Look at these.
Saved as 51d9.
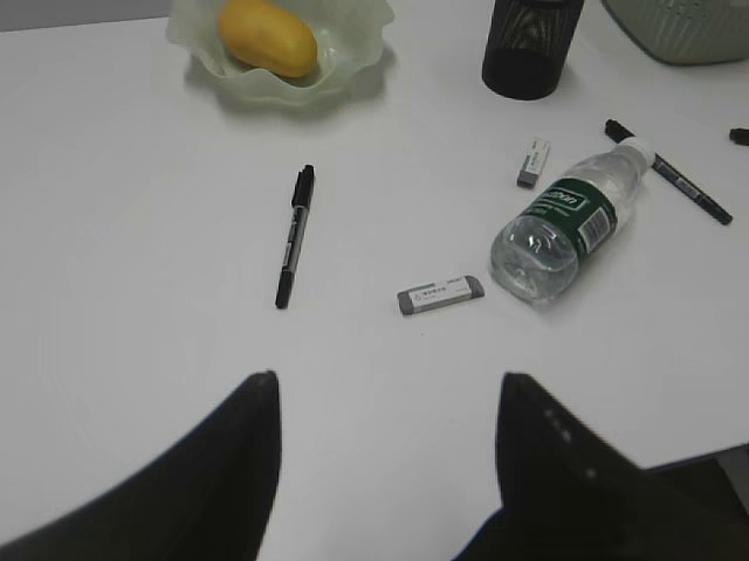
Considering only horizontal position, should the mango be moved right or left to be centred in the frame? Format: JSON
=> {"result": "right"}
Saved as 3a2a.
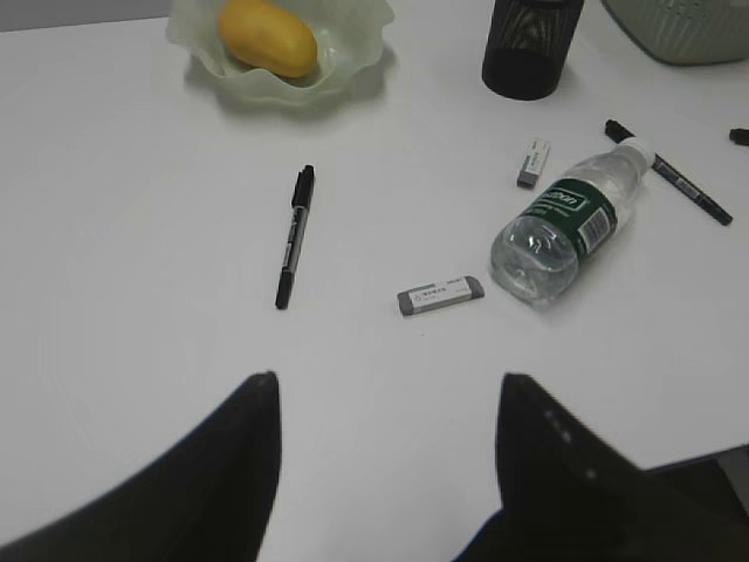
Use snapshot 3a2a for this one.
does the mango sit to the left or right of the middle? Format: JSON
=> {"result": "left"}
